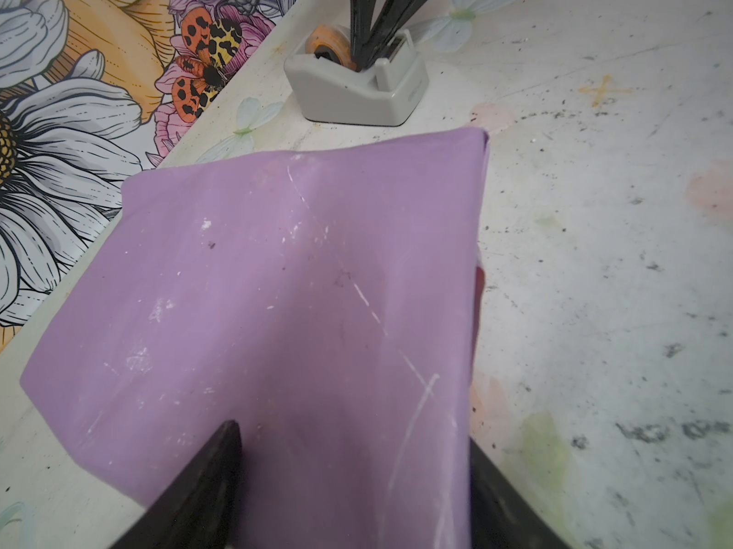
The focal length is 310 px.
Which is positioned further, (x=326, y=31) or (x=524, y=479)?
(x=326, y=31)

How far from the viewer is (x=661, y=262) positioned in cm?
15.0

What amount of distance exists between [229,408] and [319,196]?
0.257 ft

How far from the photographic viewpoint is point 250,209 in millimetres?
136

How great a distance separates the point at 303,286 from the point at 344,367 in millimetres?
33

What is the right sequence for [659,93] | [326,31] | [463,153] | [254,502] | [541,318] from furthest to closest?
[326,31], [659,93], [541,318], [463,153], [254,502]

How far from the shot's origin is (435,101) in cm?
24.6

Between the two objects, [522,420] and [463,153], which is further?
[522,420]

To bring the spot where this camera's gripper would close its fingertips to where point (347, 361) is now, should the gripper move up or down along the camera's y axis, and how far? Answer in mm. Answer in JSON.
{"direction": "up", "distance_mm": 25}

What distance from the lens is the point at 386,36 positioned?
0.725 ft

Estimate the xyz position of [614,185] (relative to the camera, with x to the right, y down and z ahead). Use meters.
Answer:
(0.128, -0.044, 0.171)

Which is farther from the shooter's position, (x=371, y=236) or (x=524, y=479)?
(x=524, y=479)

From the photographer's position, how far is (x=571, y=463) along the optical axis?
5.12 inches

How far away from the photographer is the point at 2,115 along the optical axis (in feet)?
0.917

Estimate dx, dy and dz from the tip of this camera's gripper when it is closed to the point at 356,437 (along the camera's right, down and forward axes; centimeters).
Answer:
(0.6, -1.0, -1.6)

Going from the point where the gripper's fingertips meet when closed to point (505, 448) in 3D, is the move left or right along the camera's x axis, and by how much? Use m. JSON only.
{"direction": "right", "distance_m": 0.067}

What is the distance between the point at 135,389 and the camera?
4.63 inches

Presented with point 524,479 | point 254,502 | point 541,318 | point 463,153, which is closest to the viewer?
point 254,502

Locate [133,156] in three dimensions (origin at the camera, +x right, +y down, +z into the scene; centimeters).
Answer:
(-31.2, -14.7, 38.2)

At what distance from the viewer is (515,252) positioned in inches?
6.81

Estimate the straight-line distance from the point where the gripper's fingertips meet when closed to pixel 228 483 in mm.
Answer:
32

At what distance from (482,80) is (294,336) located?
236mm

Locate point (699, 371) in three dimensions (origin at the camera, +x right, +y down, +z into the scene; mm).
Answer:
(126, 34, 130)

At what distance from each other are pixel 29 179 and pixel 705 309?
554 mm

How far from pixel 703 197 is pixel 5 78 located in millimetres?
551

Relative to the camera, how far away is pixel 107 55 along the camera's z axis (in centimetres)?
32.8
